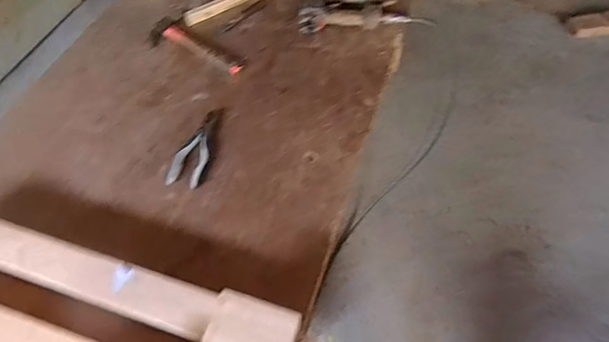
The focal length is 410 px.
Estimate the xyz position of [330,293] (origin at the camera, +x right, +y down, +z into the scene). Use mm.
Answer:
(82, 410, 1376)

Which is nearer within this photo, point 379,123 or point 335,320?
point 335,320

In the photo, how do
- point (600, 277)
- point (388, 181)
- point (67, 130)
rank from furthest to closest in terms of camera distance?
point (388, 181)
point (600, 277)
point (67, 130)

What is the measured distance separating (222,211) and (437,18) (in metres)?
1.662

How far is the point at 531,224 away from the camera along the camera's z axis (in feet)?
4.670

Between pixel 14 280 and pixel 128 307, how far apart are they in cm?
23.7

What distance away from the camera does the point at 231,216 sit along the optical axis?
29.58 inches

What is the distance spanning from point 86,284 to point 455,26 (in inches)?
72.91

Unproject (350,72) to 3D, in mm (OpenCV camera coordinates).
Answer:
(100, -225, 963)

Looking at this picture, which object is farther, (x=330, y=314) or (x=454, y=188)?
(x=454, y=188)

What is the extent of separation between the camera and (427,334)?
4.307 feet

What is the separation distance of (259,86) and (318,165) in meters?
0.252

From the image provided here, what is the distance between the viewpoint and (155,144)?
85.2cm

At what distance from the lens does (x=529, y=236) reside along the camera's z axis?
4.685ft

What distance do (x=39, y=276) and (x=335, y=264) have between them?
976 mm

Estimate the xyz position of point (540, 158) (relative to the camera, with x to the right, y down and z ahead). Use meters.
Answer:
(0.868, -0.043, 1.635)

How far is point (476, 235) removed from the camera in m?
1.488

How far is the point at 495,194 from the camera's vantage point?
1.493 m

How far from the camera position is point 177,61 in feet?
3.243

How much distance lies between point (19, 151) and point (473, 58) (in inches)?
67.05

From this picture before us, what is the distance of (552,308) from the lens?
4.612 feet

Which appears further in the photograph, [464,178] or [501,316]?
[464,178]

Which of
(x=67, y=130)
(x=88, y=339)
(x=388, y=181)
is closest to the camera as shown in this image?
(x=88, y=339)
